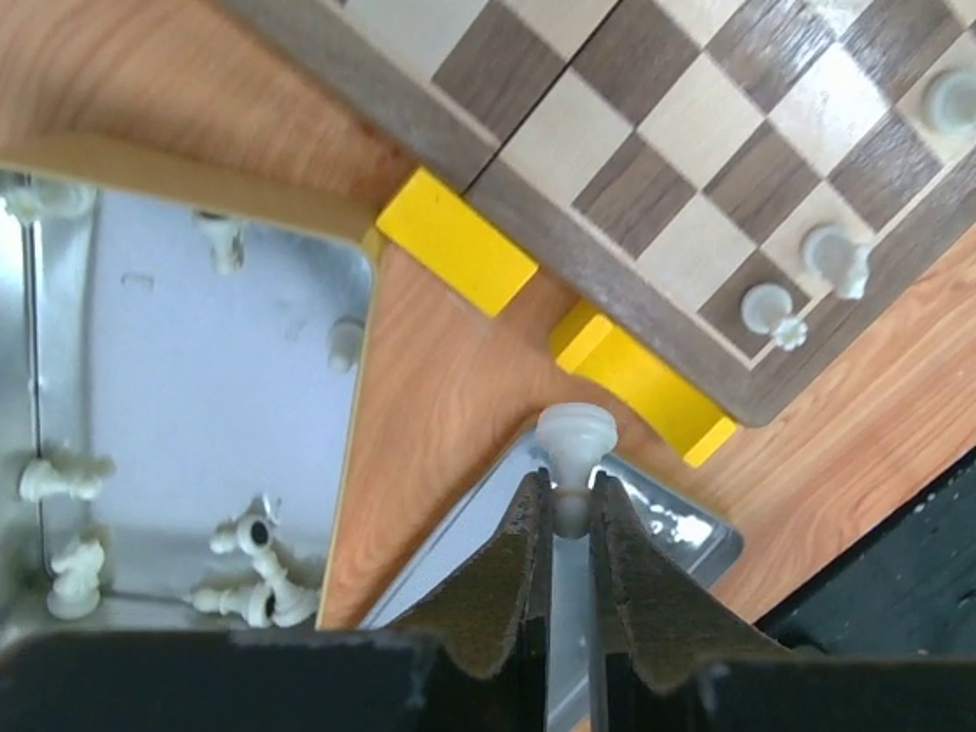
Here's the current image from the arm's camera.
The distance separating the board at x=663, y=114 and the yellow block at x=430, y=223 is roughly 8.1 cm.
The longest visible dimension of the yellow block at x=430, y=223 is 4.9 cm.
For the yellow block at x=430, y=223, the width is 2.4 cm.
